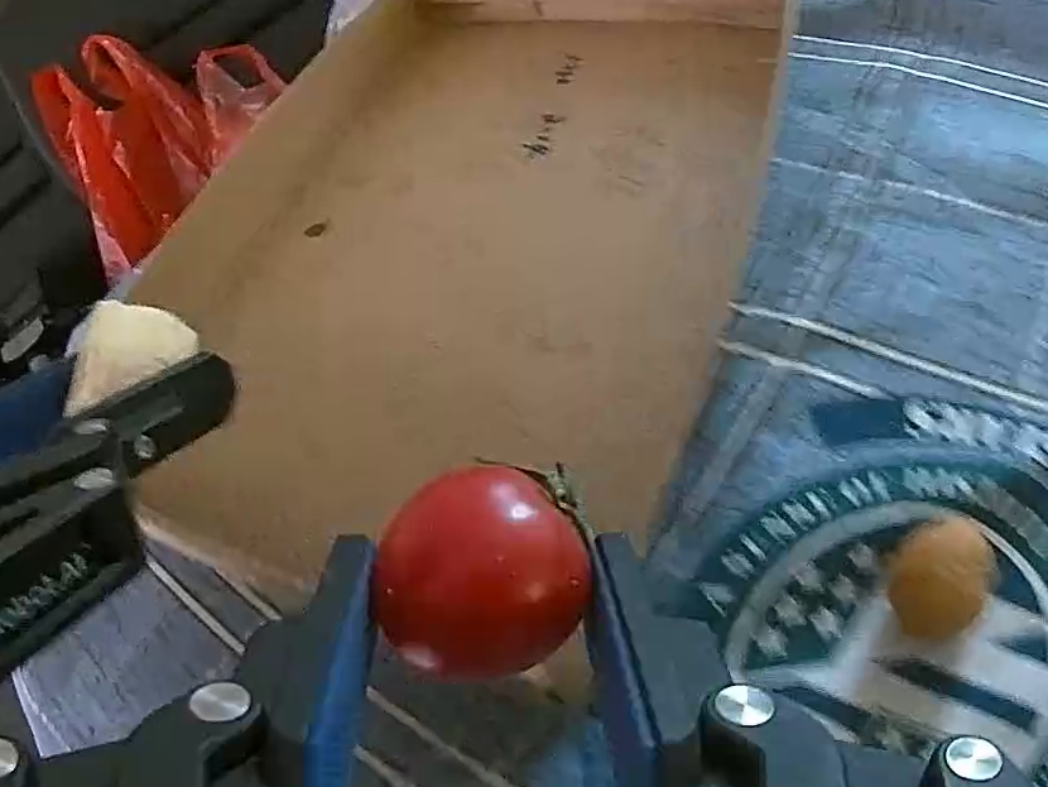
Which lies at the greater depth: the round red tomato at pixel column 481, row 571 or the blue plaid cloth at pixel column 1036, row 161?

The blue plaid cloth.

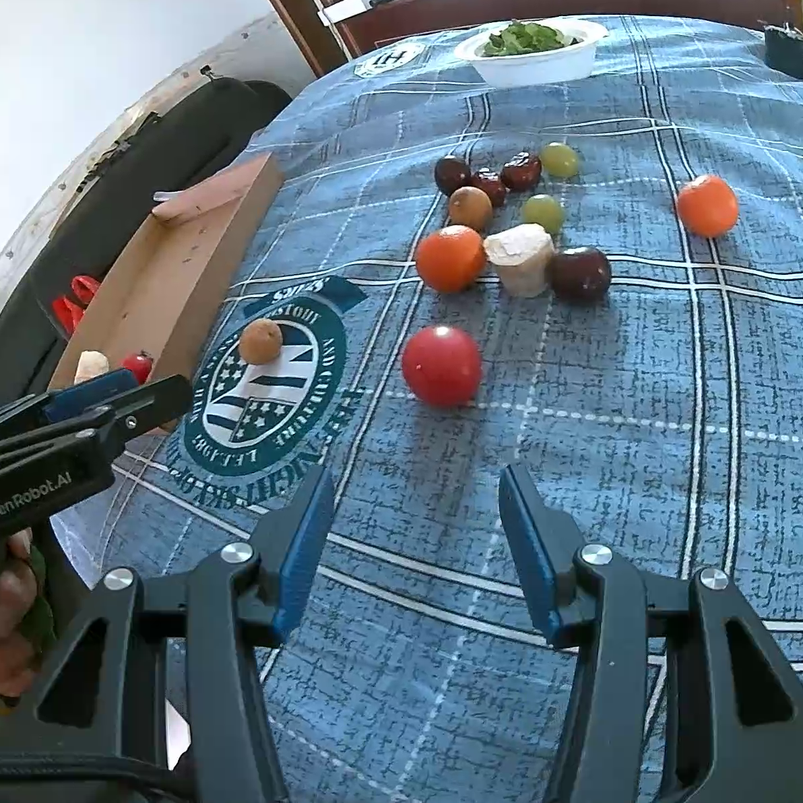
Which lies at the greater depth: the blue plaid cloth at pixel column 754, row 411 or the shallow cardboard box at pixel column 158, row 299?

The shallow cardboard box.

